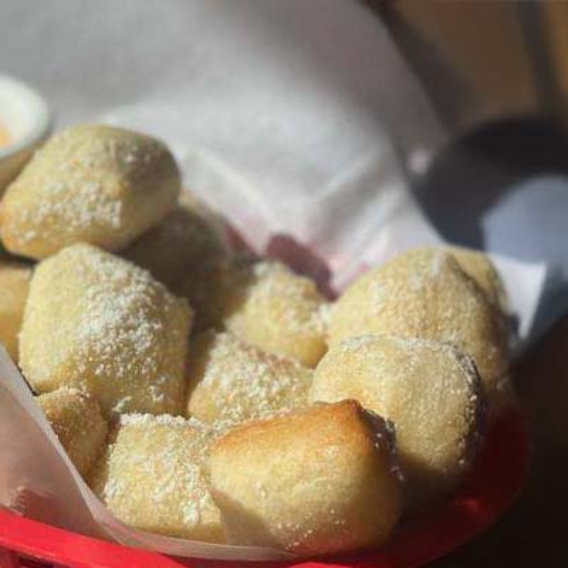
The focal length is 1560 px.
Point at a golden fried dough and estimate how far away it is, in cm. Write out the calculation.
Location: (308, 480)
Opposite edges: (210, 483), (399, 477)
Span in the image = √((399 - 210)² + (483 - 477)²) = 189 px
Real span ≈ 3.8 cm
Distance = focal length × real span / span in the image = 1560 × 3.8 / 189 = 31.4 cm
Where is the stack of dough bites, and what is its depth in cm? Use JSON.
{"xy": [179, 358], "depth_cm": 37.4}
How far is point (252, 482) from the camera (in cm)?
31.5
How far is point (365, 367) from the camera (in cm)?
34.5
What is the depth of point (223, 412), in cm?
36.4
